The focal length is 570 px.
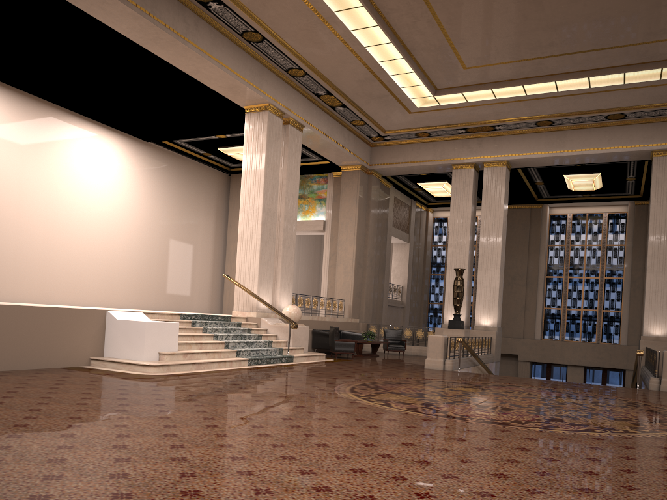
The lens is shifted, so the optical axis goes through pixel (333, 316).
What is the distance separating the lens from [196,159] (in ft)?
66.4

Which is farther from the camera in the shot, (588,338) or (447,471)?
(588,338)

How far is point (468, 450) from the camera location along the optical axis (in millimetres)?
4880

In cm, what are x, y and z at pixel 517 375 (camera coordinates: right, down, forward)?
(786, 254, 2450)

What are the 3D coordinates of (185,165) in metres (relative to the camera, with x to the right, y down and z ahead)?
(-5.17, -5.24, 20.03)

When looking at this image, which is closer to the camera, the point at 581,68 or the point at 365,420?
the point at 365,420

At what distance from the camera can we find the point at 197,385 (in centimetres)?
809

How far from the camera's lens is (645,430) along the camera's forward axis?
651 centimetres

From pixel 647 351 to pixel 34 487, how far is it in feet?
49.7

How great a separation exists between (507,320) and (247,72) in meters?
15.6

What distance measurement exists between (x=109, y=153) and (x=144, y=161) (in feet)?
4.56

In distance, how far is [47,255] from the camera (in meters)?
15.4

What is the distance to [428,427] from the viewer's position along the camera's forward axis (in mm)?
5848

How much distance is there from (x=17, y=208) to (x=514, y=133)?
14370mm

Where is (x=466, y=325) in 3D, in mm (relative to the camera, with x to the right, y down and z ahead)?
(4348, 327, 18733)

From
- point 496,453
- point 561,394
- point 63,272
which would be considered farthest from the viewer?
point 63,272

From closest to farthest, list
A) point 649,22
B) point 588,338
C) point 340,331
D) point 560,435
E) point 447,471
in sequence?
point 447,471 → point 560,435 → point 649,22 → point 340,331 → point 588,338

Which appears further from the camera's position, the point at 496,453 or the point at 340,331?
the point at 340,331

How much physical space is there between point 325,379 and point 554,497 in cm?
633

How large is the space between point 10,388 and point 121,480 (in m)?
4.13

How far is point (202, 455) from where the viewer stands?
4166 mm

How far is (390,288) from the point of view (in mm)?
23374

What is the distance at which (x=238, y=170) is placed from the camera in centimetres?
2175
